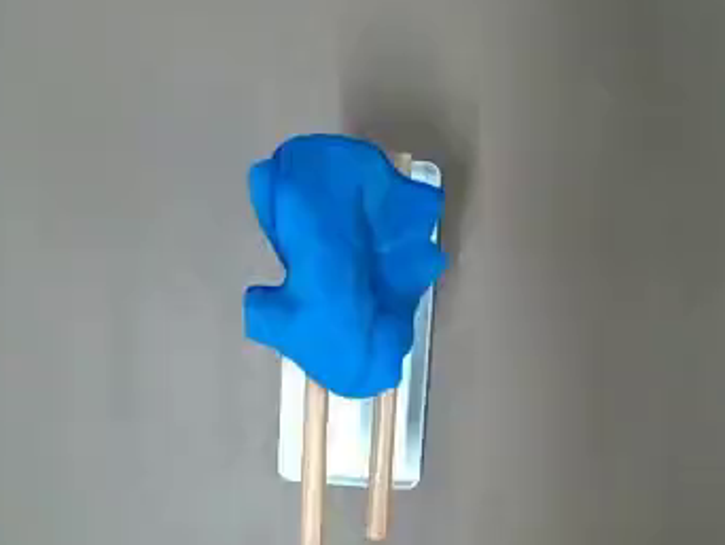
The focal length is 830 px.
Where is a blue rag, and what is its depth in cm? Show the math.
Location: (348, 223)
Endpoints: (340, 392), (352, 138)
Apparent span = √((352 - 340)² + (392 - 138)²) = 254 px
Real span ≈ 13.5 cm
Distance = focal length · real span / apparent span = 830 · 13.5 / 254 = 44.1 cm
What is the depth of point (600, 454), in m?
0.618
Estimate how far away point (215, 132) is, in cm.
58.7
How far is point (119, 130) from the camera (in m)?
0.587
